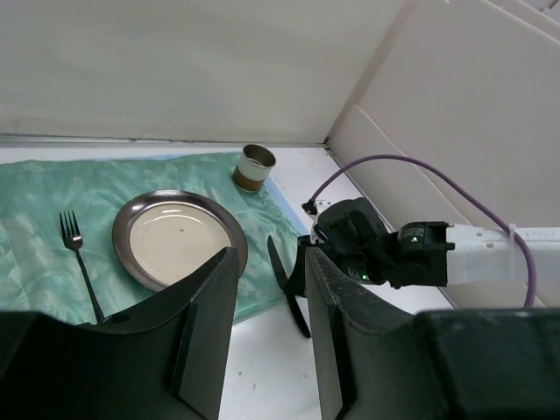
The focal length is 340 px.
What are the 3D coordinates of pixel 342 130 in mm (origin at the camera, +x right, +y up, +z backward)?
(195, 250, -1076)

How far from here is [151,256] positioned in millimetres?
537

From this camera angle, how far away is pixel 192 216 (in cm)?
62.4

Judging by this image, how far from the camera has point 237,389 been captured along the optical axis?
0.471m

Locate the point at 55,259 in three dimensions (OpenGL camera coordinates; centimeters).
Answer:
(-31.0, -6.9, -47.1)

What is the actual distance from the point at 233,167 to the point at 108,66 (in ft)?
0.982

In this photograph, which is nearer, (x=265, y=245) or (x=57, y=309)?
(x=57, y=309)

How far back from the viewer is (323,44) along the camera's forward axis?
0.814m

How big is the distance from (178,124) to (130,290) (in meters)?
0.415

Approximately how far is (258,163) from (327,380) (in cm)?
68.1

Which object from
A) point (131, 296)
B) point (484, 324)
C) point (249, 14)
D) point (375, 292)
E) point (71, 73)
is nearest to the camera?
point (484, 324)

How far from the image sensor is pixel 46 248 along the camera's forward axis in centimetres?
47.6

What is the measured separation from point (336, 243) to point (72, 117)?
536 millimetres

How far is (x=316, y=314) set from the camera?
101 mm

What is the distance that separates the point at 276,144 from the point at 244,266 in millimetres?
491

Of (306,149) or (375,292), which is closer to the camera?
(375,292)

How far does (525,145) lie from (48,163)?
2.986 ft

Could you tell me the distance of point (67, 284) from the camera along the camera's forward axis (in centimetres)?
45.6

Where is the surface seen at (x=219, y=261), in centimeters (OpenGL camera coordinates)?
(-2.1, -1.8, -12.1)

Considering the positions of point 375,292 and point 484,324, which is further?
point 375,292

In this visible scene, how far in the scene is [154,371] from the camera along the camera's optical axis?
2.21 inches

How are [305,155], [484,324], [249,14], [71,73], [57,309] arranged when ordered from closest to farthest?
[484,324] < [57,309] < [71,73] < [249,14] < [305,155]

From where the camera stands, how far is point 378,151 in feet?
3.243
